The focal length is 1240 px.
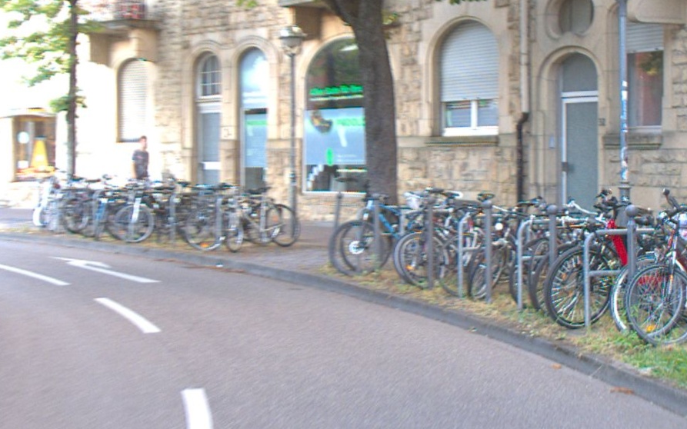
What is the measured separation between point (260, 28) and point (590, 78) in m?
9.78

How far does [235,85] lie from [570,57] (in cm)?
1007

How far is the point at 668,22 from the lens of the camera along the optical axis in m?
17.7

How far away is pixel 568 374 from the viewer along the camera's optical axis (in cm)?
944

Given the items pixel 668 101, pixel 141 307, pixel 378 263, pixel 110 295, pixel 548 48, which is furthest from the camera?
pixel 548 48

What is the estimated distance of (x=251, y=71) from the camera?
28.2 m

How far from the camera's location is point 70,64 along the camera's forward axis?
27.1 metres

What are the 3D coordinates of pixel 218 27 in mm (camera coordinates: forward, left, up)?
(28610, 2906, 4139)

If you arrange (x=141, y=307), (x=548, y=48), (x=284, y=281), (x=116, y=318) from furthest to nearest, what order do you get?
(x=548, y=48), (x=284, y=281), (x=141, y=307), (x=116, y=318)

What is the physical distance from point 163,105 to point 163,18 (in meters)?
2.04

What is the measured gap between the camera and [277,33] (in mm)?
27301

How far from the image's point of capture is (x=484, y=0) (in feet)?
60.7

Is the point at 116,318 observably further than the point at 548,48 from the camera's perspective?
No

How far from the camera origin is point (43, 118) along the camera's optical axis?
1267 inches

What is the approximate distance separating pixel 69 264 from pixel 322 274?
16.0 feet

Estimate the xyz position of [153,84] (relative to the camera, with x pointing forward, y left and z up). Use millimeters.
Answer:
(30339, 4661, 3050)

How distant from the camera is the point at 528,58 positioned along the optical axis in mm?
20902

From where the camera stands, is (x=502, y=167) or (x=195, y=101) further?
(x=195, y=101)

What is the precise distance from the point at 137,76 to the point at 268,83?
16.0 feet

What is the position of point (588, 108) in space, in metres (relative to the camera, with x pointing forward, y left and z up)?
(20.20, -4.00, 1.66)

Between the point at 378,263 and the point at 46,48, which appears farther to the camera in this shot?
the point at 46,48

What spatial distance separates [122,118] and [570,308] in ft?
72.3

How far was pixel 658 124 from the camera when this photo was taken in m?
19.8
